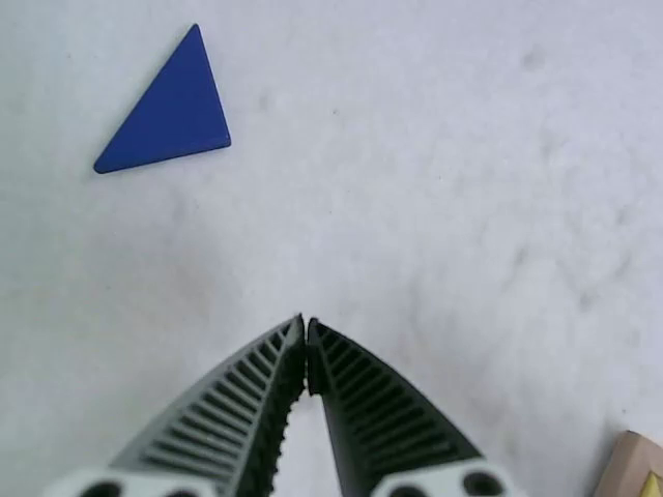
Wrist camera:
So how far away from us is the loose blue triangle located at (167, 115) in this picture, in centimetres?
Close to 16.7 cm.
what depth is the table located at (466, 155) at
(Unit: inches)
About 7.4 in.
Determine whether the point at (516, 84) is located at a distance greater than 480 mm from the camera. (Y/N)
N
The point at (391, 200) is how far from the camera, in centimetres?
It's roughly 18.1 cm from the lens.
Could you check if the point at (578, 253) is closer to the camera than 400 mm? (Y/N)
Y
